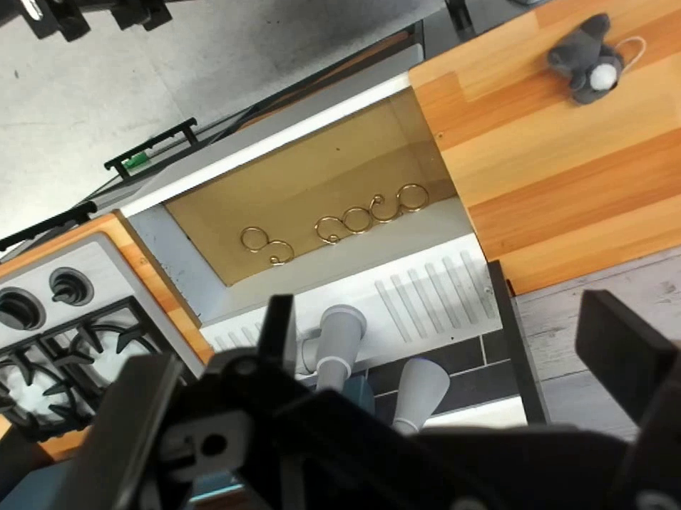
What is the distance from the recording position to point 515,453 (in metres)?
0.089

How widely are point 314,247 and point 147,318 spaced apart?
8.14 inches

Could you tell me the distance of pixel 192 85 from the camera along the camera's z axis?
1055 mm

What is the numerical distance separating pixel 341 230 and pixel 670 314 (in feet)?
1.148

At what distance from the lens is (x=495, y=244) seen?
0.487m

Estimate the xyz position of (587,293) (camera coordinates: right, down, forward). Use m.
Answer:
(0.074, 0.012, 0.155)

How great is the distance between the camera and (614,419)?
340 mm

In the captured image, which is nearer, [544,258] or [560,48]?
[560,48]

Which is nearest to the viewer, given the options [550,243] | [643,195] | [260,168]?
[643,195]

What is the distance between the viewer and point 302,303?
562 mm

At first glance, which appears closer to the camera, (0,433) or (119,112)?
(0,433)

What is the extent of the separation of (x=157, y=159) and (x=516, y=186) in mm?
669

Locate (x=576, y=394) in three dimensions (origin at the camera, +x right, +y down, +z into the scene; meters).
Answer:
(0.170, 0.100, 0.373)

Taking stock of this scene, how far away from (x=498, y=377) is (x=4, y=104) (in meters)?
1.177

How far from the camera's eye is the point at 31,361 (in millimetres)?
635

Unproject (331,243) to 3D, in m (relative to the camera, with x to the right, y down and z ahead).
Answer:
(-0.011, -0.014, 0.635)

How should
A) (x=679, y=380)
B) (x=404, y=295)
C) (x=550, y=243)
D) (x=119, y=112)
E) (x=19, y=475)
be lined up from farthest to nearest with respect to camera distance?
(x=119, y=112) → (x=19, y=475) → (x=404, y=295) → (x=550, y=243) → (x=679, y=380)

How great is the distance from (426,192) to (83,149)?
0.889 m

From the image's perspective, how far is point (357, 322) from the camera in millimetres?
547

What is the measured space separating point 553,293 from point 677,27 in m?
0.234

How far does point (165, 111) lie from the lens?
1089 mm

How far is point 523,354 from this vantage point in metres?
0.378

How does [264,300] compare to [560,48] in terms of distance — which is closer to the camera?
[560,48]
